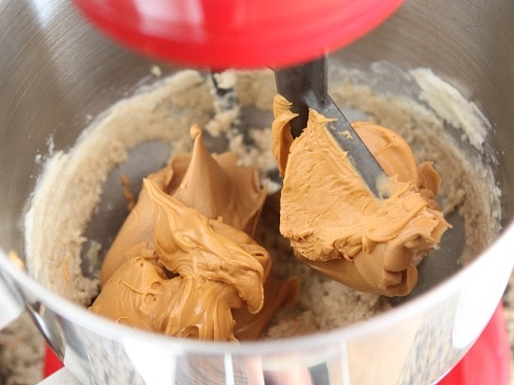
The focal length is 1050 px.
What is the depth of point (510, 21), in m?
0.402
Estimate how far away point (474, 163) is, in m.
0.452
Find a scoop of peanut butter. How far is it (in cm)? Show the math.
Pixel: (193, 254)
Edge pixels: (178, 336), (199, 130)
Size in the image = √((199 - 178)² + (336 - 130)²) = 207 px
Real size ≈ 8.5 cm
Depth = focal length × real size / size in the image = 1050 × 8.5 / 207 = 43.1 cm
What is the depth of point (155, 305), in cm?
41.6
